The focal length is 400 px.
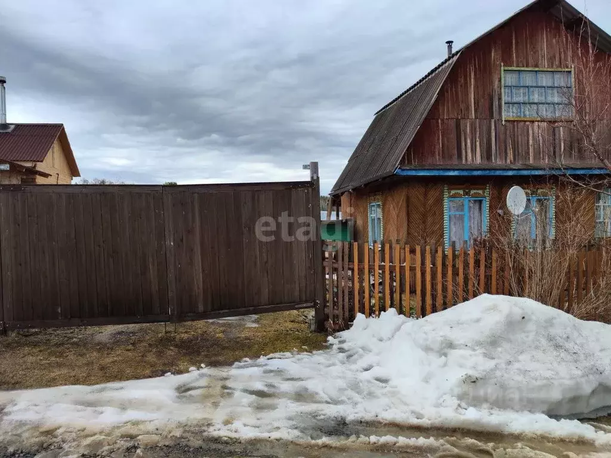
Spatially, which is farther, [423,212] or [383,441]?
[423,212]

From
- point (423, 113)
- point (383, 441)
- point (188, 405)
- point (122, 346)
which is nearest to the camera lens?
point (383, 441)

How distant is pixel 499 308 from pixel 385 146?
351 inches

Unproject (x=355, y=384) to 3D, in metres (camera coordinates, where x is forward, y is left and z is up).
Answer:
(4.34, -0.54, -1.68)

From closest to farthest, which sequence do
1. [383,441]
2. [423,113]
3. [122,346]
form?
[383,441]
[122,346]
[423,113]

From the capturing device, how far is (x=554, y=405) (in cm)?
378

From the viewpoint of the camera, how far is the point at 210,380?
14.8 feet

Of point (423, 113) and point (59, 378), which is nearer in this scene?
point (59, 378)

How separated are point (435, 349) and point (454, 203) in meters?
7.61

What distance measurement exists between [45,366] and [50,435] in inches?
81.4

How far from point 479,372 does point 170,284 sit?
14.5ft

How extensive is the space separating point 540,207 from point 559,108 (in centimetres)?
302

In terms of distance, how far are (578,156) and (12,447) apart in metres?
13.3

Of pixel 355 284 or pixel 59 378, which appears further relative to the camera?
pixel 355 284

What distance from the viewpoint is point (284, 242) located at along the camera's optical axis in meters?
6.50

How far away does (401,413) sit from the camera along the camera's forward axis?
3.67 m

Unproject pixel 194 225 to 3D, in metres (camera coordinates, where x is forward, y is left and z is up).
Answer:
(6.26, 1.72, 0.05)

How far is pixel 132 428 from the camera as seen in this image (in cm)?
342

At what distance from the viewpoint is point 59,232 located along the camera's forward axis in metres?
6.05

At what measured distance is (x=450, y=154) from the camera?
10797 millimetres

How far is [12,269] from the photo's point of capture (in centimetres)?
599

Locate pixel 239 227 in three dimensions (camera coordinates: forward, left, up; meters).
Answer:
(6.39, 1.05, 0.02)

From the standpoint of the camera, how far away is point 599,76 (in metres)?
11.2
